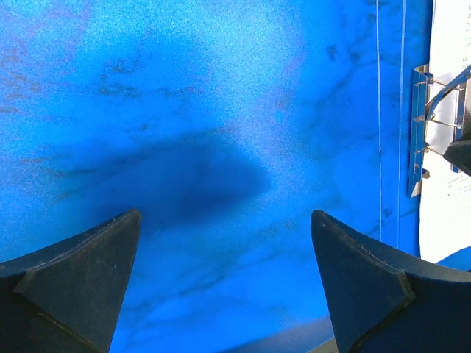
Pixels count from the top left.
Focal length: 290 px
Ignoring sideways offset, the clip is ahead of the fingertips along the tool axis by 8.0 cm.
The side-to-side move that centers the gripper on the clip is 13.5 cm right.
